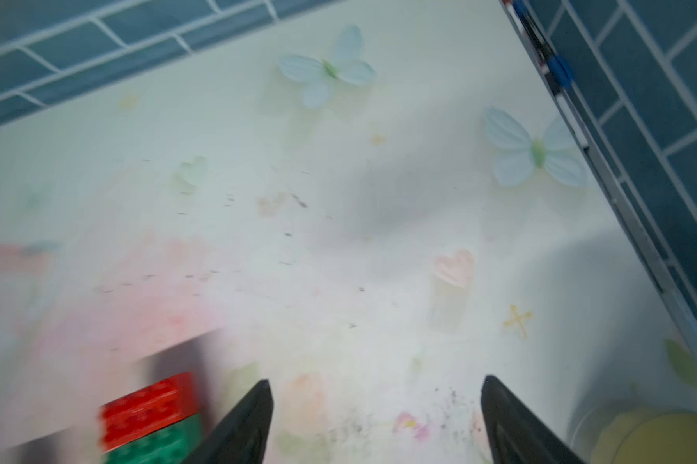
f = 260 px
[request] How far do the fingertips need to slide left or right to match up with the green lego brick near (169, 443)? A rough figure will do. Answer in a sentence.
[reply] To line the gripper up with the green lego brick near (169, 443), it needs to move 15cm left.
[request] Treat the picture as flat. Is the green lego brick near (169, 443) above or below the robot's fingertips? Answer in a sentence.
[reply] In the picture, the green lego brick near (169, 443) is below the robot's fingertips.
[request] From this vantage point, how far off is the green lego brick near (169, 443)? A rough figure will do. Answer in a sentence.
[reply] In camera coordinates, the green lego brick near (169, 443) has a depth of 20cm.
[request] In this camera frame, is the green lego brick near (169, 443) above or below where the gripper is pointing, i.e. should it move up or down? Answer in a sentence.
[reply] For pointing at the green lego brick near (169, 443), the required shift in the wrist image is down.
